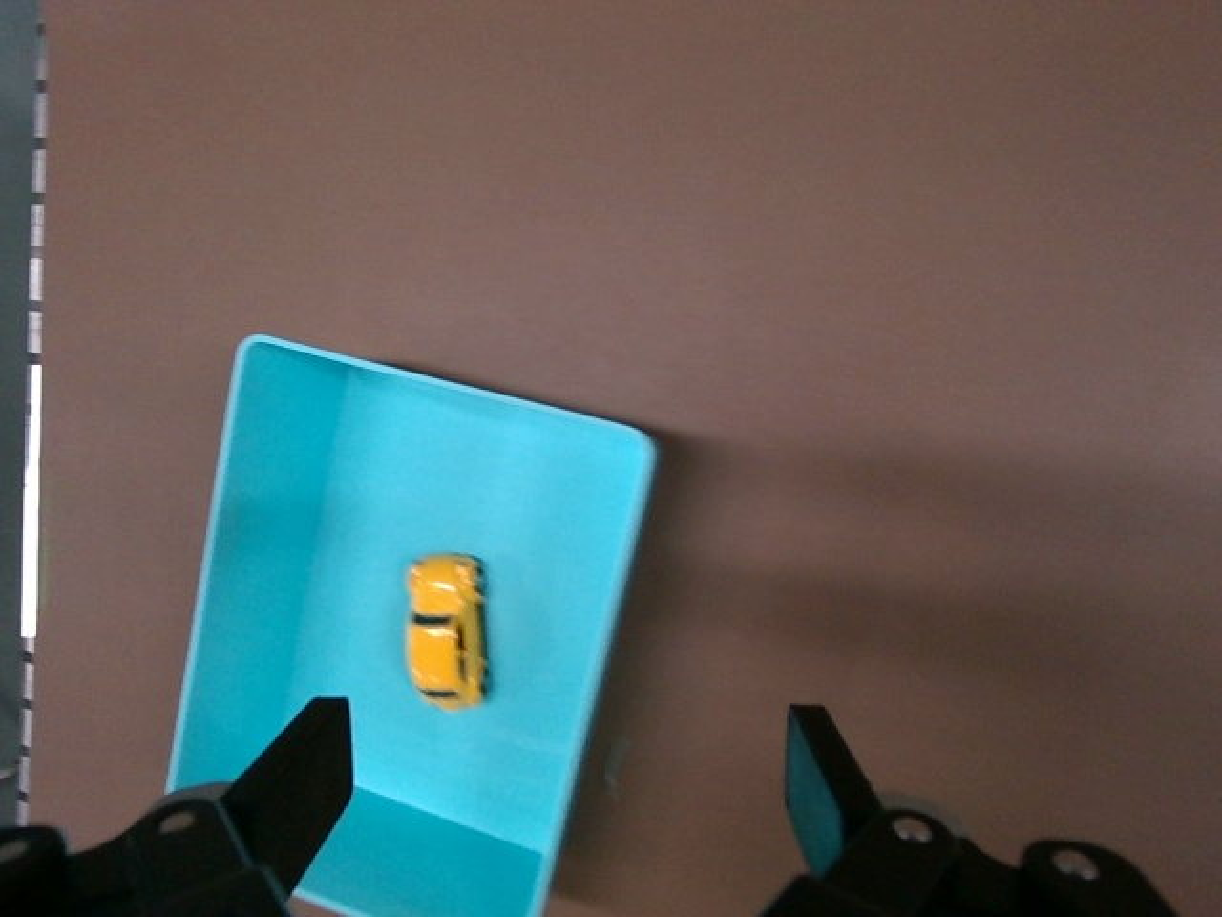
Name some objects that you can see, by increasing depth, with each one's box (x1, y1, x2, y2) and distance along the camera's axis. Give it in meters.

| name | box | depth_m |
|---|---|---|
| yellow toy car | [407, 554, 487, 711] | 0.477 |
| blue plastic bin | [170, 336, 655, 917] | 0.513 |

